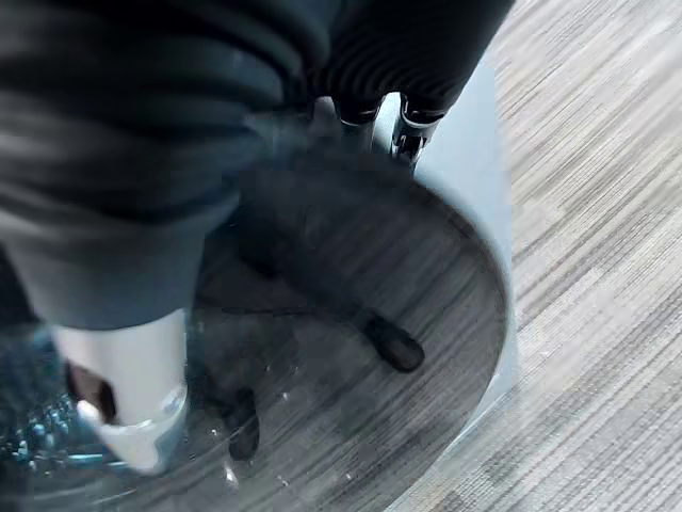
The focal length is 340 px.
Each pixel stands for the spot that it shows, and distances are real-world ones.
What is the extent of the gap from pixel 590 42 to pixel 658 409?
85.6 cm

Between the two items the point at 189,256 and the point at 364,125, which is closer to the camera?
the point at 189,256

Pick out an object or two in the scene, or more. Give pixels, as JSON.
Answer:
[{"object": "door", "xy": [352, 277]}]

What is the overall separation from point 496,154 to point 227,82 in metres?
0.818

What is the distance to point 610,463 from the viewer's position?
1.376 ft

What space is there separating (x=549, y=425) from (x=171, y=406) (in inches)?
21.48

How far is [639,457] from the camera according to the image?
16.12 inches

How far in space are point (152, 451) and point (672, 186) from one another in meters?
0.814

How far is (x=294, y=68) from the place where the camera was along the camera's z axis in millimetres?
65

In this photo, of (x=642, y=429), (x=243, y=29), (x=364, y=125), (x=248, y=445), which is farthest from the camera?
(x=642, y=429)

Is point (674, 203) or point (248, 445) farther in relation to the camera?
point (674, 203)

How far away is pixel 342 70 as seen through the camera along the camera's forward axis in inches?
3.31

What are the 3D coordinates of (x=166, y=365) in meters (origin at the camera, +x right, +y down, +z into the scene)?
(-0.038, 0.023, 0.081)

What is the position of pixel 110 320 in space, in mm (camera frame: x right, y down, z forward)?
(-41, 9, 64)

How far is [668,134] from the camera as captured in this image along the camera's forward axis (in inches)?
23.89

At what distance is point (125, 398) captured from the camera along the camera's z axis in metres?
0.079

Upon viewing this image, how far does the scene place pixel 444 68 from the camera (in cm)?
8.5

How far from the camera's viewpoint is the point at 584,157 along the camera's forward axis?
657mm
